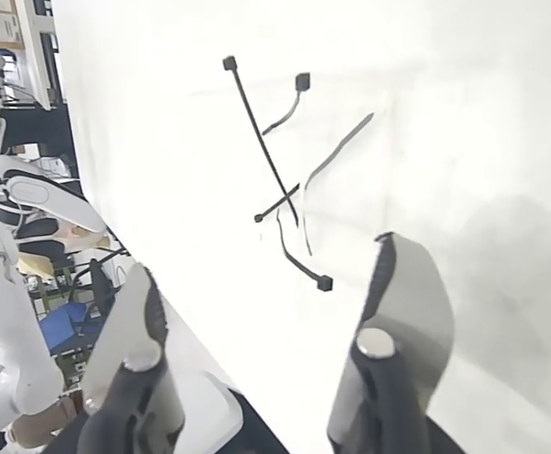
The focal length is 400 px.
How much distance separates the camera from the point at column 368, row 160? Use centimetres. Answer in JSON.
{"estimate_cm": 16.3}
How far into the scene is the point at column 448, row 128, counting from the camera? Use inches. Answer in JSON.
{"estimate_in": 5.3}
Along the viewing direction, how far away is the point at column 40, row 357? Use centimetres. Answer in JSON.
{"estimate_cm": 68.5}
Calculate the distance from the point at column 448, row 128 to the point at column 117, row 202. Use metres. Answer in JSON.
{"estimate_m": 0.499}
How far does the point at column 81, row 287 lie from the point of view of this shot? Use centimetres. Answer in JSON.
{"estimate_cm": 325.9}
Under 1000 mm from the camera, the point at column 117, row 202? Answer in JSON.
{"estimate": true}
